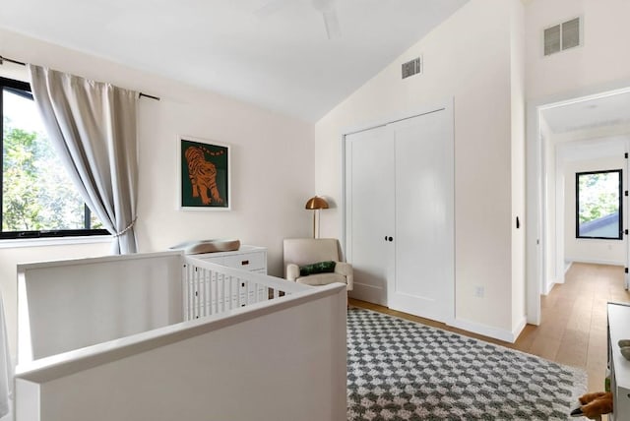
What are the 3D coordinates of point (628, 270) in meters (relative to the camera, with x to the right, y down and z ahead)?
(4.44, 0.84, 4.19)

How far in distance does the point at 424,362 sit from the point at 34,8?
12.3 feet

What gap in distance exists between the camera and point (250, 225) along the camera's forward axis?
3.63m

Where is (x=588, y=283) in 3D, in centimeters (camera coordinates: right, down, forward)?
(427, 115, 463)

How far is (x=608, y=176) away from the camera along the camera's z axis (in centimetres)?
624

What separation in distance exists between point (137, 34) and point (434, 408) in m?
3.40

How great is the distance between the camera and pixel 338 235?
13.5 feet

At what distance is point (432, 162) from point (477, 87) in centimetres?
81

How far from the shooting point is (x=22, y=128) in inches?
87.9

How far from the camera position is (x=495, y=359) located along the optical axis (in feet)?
7.55

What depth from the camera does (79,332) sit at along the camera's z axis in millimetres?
1759

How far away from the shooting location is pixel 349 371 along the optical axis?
2143 millimetres

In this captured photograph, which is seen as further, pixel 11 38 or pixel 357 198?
pixel 357 198

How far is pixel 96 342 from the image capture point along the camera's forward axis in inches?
72.2

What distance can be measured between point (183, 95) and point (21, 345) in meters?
2.55

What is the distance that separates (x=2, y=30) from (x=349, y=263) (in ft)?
12.6

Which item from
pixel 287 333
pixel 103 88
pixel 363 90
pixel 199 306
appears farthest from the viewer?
pixel 363 90

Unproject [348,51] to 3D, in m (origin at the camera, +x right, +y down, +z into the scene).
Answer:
(0.36, -1.68, 3.14)

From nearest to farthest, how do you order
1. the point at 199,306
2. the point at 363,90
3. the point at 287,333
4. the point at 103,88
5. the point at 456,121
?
the point at 287,333, the point at 199,306, the point at 103,88, the point at 456,121, the point at 363,90

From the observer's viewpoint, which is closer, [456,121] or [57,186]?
[57,186]

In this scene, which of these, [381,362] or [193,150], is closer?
[381,362]

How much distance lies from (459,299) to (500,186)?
1164 mm

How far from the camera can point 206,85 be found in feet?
10.4
